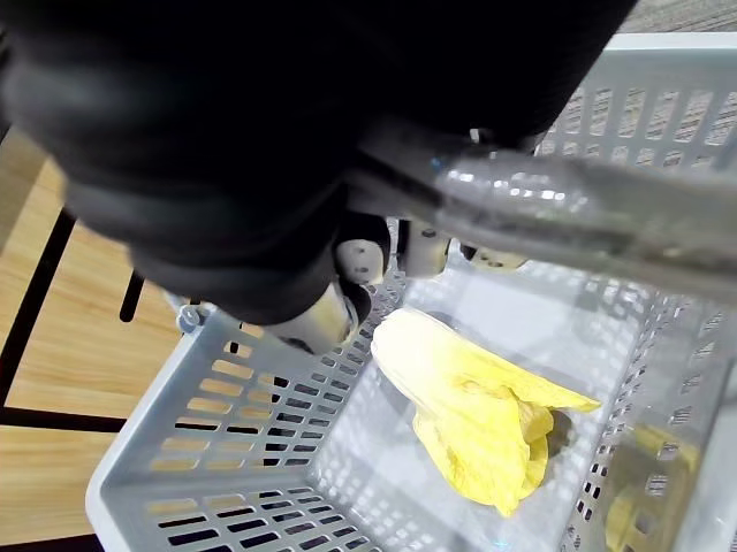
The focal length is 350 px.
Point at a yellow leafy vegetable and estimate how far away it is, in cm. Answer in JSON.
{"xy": [481, 419], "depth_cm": 25.8}
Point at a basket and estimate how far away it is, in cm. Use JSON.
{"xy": [259, 445], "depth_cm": 28.4}
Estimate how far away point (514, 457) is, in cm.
24.3
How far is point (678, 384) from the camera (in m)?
0.143
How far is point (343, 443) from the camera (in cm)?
33.8
